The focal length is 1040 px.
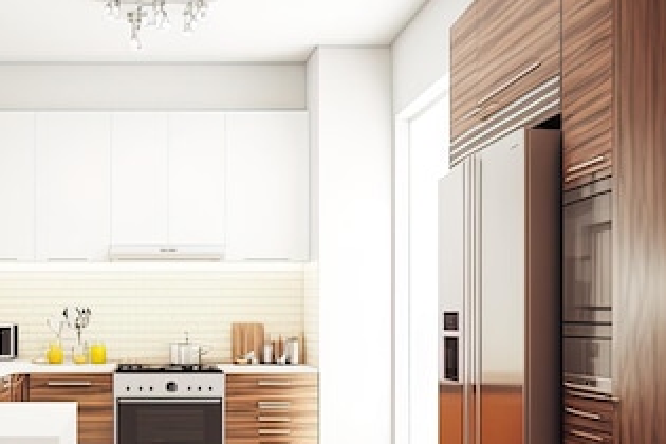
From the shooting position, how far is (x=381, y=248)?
6549mm

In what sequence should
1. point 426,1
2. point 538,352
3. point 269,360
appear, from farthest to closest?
point 269,360, point 426,1, point 538,352

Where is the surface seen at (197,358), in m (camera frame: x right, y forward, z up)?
(-0.90, 6.86, -0.91)

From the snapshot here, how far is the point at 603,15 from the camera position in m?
3.26

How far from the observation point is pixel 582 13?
343 centimetres

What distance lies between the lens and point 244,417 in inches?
251

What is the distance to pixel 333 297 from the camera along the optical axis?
6.47 m

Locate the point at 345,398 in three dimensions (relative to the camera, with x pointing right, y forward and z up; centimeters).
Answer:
(8, 645, -110)

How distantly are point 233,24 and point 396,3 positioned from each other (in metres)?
0.96

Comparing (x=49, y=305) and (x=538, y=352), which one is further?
(x=49, y=305)

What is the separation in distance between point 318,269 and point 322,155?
0.71m

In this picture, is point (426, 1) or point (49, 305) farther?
point (49, 305)

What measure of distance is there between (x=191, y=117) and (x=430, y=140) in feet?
5.09

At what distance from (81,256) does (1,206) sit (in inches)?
24.3

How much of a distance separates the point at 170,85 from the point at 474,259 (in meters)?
3.53

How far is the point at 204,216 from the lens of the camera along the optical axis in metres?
6.76

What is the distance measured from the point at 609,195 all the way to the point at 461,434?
1.30 m

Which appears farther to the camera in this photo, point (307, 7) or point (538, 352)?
point (307, 7)

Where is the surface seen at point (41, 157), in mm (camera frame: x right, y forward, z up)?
(-1890, 6616, 425)

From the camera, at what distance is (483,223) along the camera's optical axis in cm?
391

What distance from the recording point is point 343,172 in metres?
6.55

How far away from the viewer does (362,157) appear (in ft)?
21.6

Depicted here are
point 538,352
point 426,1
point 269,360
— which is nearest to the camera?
point 538,352
